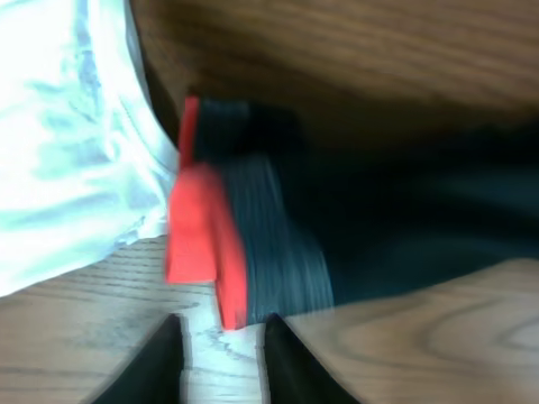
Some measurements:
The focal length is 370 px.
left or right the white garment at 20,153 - left
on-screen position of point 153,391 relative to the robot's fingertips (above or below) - below
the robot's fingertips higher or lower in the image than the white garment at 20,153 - lower
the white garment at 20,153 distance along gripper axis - 126 millimetres
